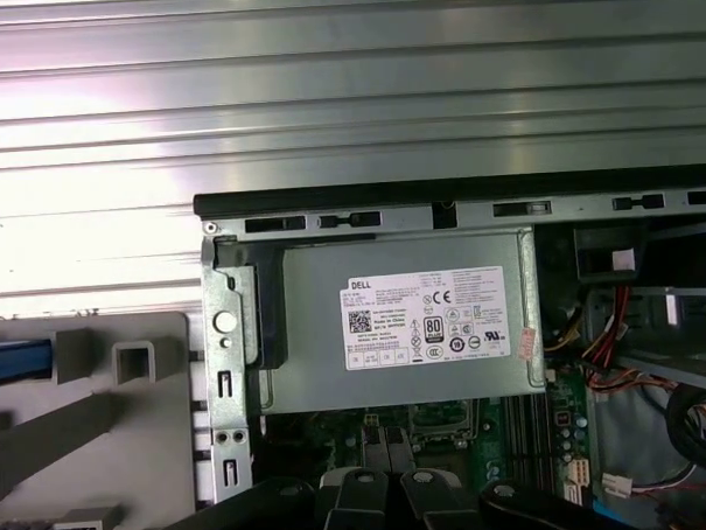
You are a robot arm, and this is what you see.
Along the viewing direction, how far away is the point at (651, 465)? About 14.4 inches.
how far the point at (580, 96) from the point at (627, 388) Best guess: 9.6 inches.
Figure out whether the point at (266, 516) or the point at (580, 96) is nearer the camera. Going with the point at (266, 516).
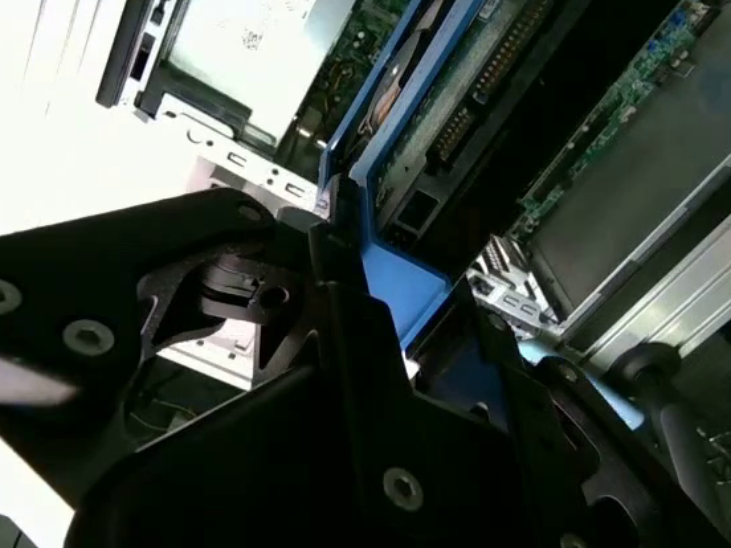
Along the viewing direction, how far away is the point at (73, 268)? About 3.0 inches.
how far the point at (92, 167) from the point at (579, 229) Best guess: 17.4 inches.
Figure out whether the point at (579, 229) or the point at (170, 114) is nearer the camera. Going with the point at (170, 114).
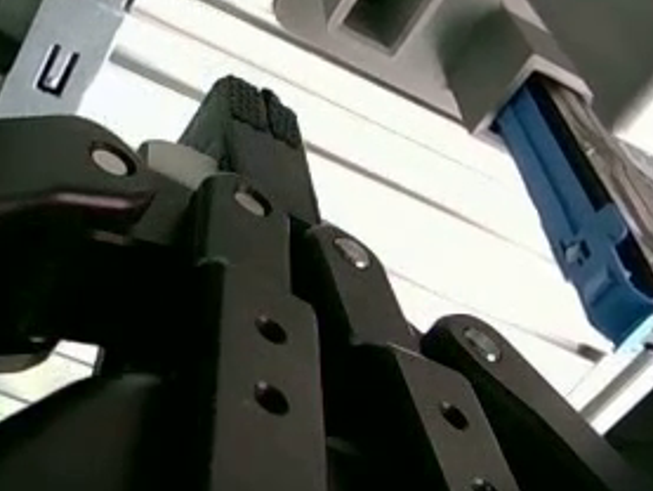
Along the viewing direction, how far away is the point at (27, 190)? About 3.8 inches.
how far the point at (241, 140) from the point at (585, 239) Best guess: 6.5 inches.
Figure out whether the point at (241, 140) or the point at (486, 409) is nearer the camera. Going with the point at (486, 409).
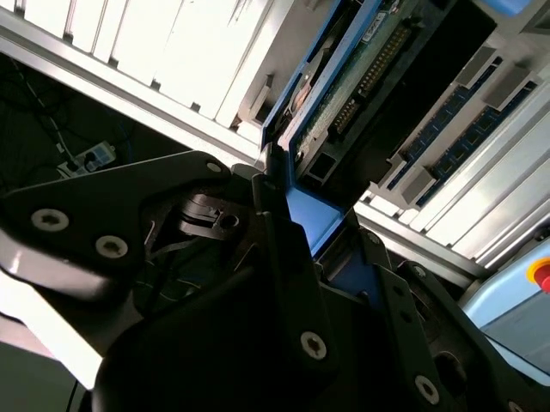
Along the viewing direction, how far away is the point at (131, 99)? About 12.5 inches.
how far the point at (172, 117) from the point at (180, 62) Best guess: 2.1 inches.
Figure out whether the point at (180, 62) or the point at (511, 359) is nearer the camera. Going with the point at (180, 62).
